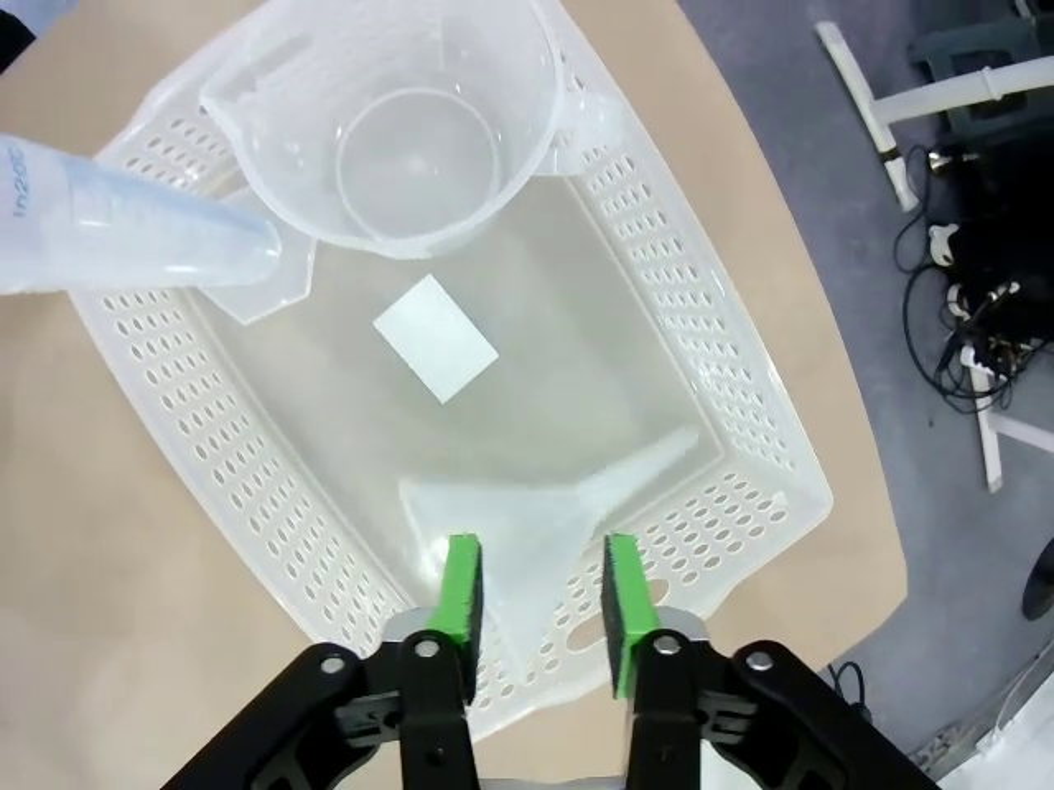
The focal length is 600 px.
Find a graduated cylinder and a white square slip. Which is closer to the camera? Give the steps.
Graduated cylinder: at (116, 232), depth ≈ 11.2 cm
White square slip: at (438, 336), depth ≈ 27.2 cm
Compare the depths: 11.2 < 27.2
Closer to the camera: graduated cylinder
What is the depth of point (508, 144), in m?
0.251
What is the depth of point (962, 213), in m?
1.157
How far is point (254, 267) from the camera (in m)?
0.229
